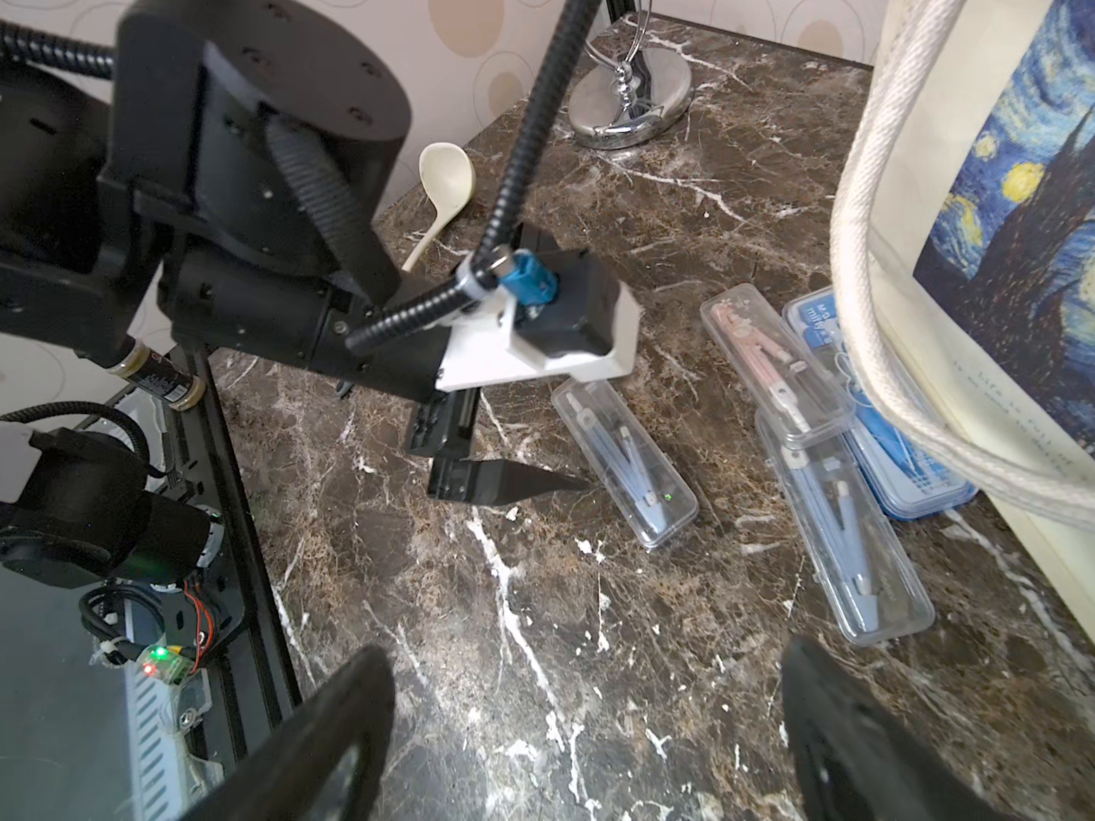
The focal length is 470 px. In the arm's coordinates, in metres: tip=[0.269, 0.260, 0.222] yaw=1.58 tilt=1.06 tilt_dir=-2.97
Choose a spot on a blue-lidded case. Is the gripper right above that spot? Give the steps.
Blue-lidded case: pixel (917, 488)
Where the gripper would land: (690, 702)
Offset right in the image ~ 0.140 m
Offset up in the image ~ 0.097 m
Image right, in the arm's axes = (cos(yaw), sin(yaw)) = (cos(1.58), sin(1.58)) = (-0.009, 1.000)
Image up, in the arm's axes = (-sin(yaw), cos(yaw)) = (-1.000, -0.009)
Move = offset right * image right + offset up * image up = 0.140 * (-0.009, 1.000) + 0.097 * (-1.000, -0.009) = (-0.098, 0.139) m
Goal = tip + move = (0.269, 0.260) + (-0.098, 0.139) = (0.171, 0.399) m
Distance to move = sqrt((-0.098)**2 + 0.139**2) = 0.170 m
Lined up (within 0.02 m)? 0.170 >= 0.02, so no
